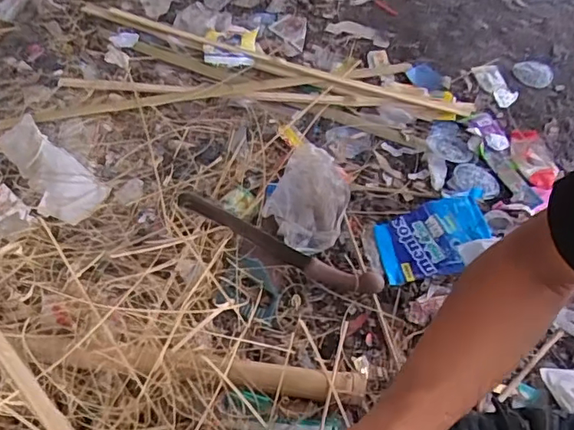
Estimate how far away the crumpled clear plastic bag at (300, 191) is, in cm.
95.2
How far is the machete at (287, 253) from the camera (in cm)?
89.2
